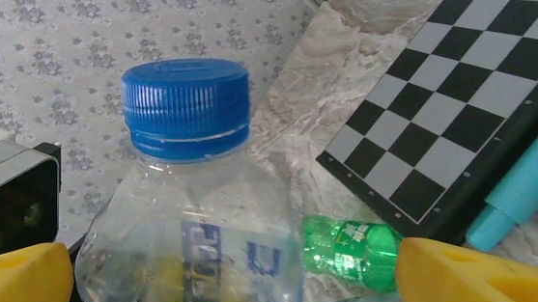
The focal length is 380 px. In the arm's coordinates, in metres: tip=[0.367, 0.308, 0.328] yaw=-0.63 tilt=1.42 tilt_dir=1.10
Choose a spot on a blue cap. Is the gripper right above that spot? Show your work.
Blue cap: at (184, 109)
Where the gripper would land: (234, 258)
Offset right in the image ≈ 0.016 m, after correcting for the viewing angle (in raw pixels, the point is left of the landing spot)
Offset up in the image ≈ 0.019 m
Image right, in the arm's axes = (cos(yaw), sin(yaw)) = (cos(-0.63), sin(-0.63)) = (0.808, -0.589)
Image up, in the arm's axes = (-sin(yaw), cos(yaw)) = (0.589, 0.808)
Move = offset right × image right + offset up × image up = 0.016 × (0.808, -0.589) + 0.019 × (0.589, 0.808) = (0.024, 0.006) m
New position = tip + move = (0.367, 0.308) + (0.024, 0.006) = (0.391, 0.314) m
Length of the move = √(0.024² + 0.006²) = 0.025 m
Lined up (within 0.02 m)? 0.025 ≥ 0.02, so no
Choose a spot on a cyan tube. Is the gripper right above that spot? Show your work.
Cyan tube: at (509, 202)
Where the gripper would land: (234, 258)
Offset right in the image ≈ 0.040 m
Offset up in the image ≈ 0.142 m
Image right, in the arm's axes = (cos(yaw), sin(yaw)) = (cos(-0.63), sin(-0.63)) = (0.808, -0.589)
Image up, in the arm's axes = (-sin(yaw), cos(yaw)) = (0.589, 0.808)
Move = offset right × image right + offset up × image up = 0.040 × (0.808, -0.589) + 0.142 × (0.589, 0.808) = (0.116, 0.091) m
New position = tip + move = (0.367, 0.308) + (0.116, 0.091) = (0.483, 0.399) m
Length of the move = √(0.116² + 0.091²) = 0.147 m
Lined up (within 0.02 m)? 0.147 ≥ 0.02, so no
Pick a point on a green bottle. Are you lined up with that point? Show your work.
Green bottle: at (349, 251)
Where the gripper would land: (234, 258)
Offset right in the image ≈ -0.093 m, after correcting for the viewing angle (in raw pixels, the point is right of the landing spot)
Offset up in the image ≈ 0.148 m
Image right, in the arm's axes = (cos(yaw), sin(yaw)) = (cos(-0.63), sin(-0.63)) = (0.808, -0.589)
Image up, in the arm's axes = (-sin(yaw), cos(yaw)) = (0.589, 0.808)
Move = offset right × image right + offset up × image up = -0.093 × (0.808, -0.589) + 0.148 × (0.589, 0.808) = (0.012, 0.174) m
New position = tip + move = (0.367, 0.308) + (0.012, 0.174) = (0.379, 0.482) m
Length of the move = √(0.012² + 0.174²) = 0.174 m
Lined up (within 0.02 m)? 0.174 ≥ 0.02, so no
